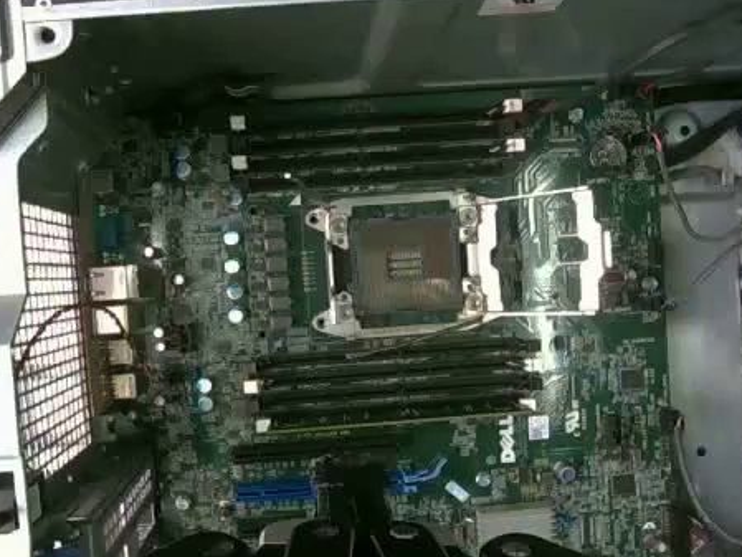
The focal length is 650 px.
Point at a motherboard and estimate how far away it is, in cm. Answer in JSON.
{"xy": [410, 283], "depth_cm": 35.0}
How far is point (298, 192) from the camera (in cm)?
34.9
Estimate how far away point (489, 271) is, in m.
0.342
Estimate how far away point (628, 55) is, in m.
0.309
